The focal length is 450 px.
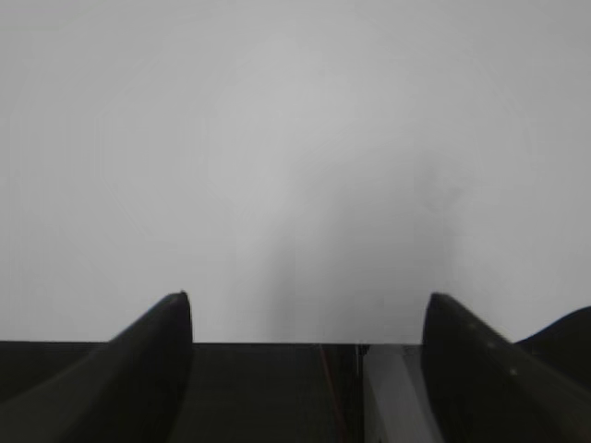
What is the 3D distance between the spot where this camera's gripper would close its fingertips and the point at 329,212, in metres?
0.15

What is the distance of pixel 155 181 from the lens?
27.9 cm

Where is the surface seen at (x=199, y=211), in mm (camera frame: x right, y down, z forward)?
(-61, 2, 277)

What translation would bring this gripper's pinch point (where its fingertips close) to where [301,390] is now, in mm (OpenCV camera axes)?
(5, 413, 990)

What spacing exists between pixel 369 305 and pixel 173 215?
0.431ft

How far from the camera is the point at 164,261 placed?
28.0cm

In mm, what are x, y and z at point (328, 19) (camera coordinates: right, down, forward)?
(17, -110, 265)

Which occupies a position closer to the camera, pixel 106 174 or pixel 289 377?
pixel 106 174

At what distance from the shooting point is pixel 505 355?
0.09 metres

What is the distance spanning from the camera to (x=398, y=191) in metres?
0.27

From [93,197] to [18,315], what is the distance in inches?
3.53

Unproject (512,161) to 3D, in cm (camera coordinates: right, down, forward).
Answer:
(12.2, -2.7, 26.0)

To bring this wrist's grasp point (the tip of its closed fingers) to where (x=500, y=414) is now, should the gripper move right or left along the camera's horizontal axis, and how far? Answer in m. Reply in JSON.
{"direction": "right", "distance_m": 0.032}

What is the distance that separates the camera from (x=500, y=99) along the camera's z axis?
259 mm

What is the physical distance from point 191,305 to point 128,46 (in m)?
0.16

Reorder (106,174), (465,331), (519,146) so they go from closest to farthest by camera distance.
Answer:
(465,331), (519,146), (106,174)

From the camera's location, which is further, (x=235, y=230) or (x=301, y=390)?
(x=301, y=390)

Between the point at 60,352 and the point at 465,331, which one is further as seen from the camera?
the point at 60,352

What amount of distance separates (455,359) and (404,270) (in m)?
0.17

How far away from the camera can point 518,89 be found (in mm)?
258

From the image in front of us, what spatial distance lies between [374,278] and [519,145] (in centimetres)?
11.2

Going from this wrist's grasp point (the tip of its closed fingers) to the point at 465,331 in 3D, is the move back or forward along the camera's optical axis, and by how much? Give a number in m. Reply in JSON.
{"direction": "back", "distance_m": 0.024}

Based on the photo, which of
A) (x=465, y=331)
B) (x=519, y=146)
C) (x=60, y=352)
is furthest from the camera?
(x=60, y=352)

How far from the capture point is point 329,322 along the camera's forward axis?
0.27 metres

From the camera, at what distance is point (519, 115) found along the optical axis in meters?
0.26

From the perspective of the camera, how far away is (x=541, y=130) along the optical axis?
0.846 feet

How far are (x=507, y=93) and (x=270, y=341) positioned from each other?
7.88 inches
